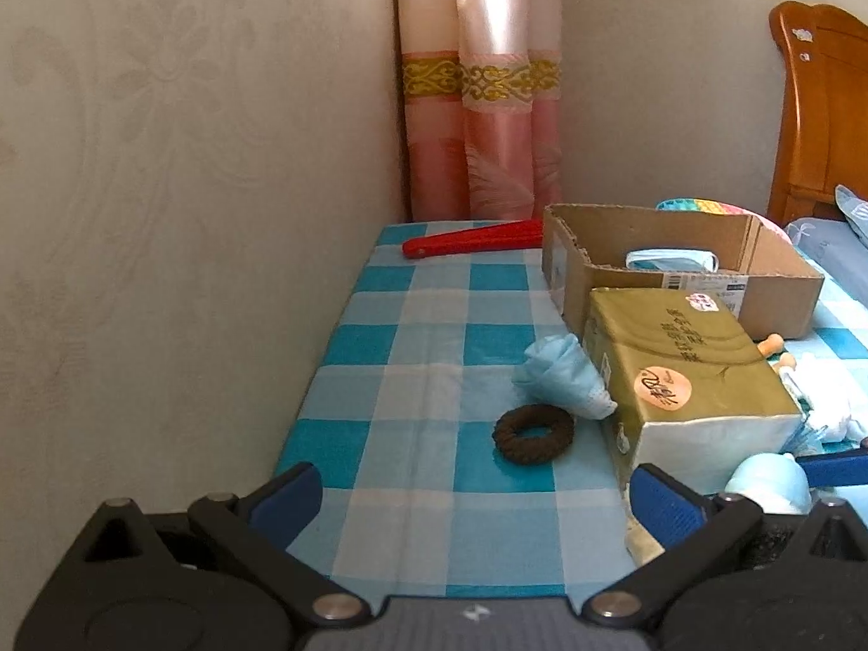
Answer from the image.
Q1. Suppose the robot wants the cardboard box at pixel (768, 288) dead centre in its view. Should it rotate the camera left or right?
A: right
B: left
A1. A

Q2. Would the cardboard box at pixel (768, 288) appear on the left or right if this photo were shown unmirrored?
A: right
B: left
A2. A

